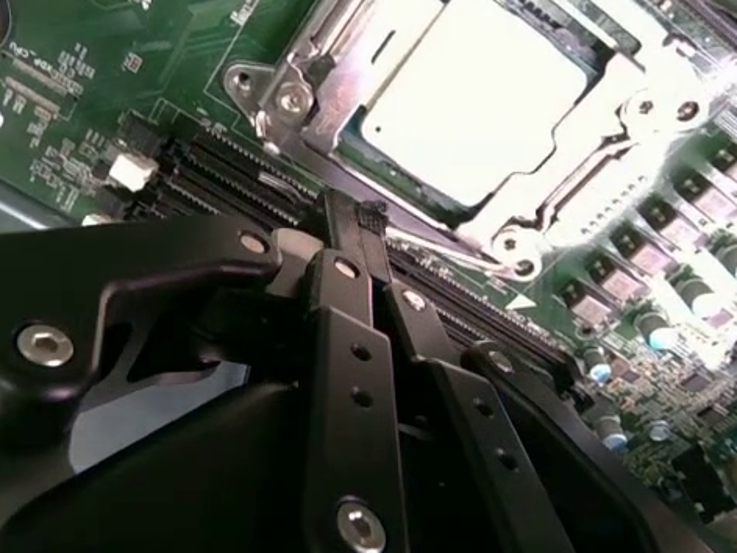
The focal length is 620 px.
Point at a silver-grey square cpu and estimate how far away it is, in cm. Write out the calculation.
Position in the image: (472, 97)
Opposite edges: (423, 178), (532, 30)
Apparent size = √((532 - 423)² + (178 - 30)²) = 184 px
Real size ≈ 4.1 cm
Distance = focal length × real size / apparent size = 620 × 4.1 / 184 = 13.8 cm
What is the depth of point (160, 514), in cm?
6.4
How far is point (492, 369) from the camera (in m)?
0.115
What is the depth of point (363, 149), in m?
0.158
